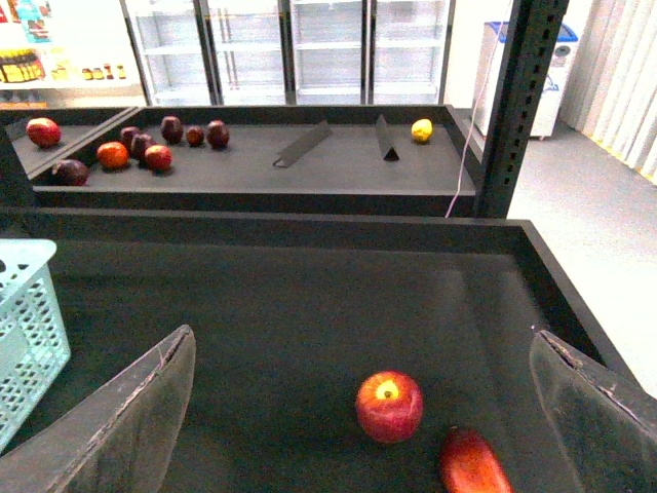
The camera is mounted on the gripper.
Prompt: I'm wondering whether the apple is less wide than 20 cm.
Response: yes

Prompt: Along the viewing direction, how far away is the apple in centimeters?
Response: 48.1 cm

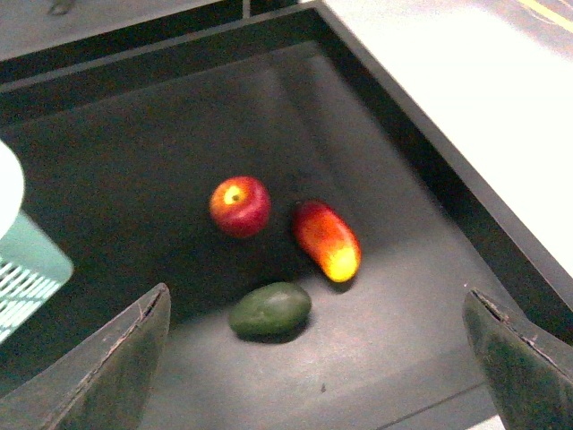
Prompt: I'm wondering whether the green fruit at [270, 309] is less wide than 8.1 cm.
Response: yes

Prompt: Along the viewing direction, how far away is the elongated red-and-yellow fruit at [327, 240] in centimeters?
Response: 43.4 cm

